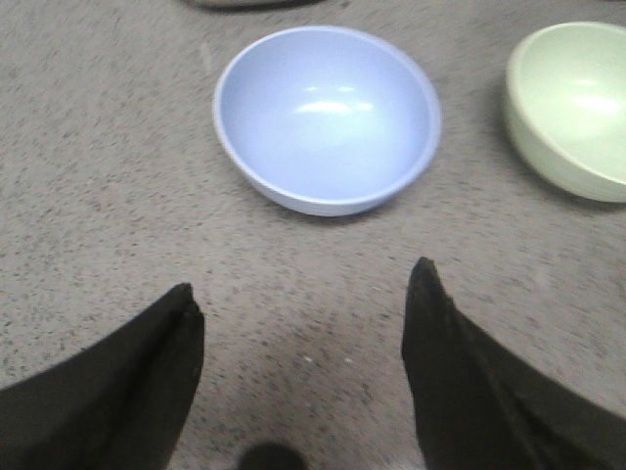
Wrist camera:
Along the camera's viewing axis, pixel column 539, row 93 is 35 centimeters out.
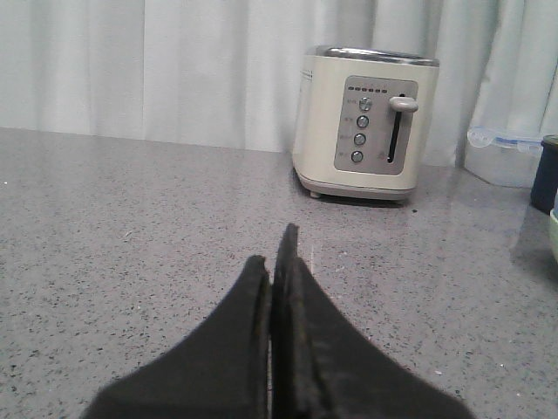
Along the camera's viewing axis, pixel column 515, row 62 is 74 centimeters out.
